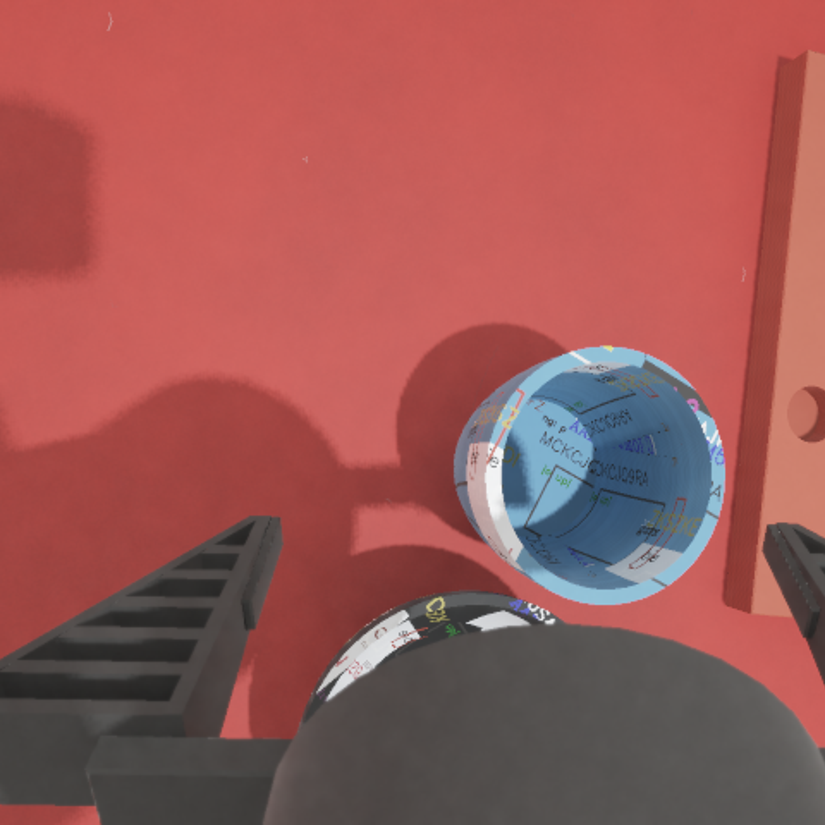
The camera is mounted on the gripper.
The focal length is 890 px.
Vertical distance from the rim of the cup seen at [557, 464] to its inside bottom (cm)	6.0 cm
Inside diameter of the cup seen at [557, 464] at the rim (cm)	5.8 cm
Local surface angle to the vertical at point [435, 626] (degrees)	39 degrees
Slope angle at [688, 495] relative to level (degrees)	88 degrees
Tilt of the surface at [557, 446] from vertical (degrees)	90 degrees
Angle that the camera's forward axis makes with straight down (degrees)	11 degrees
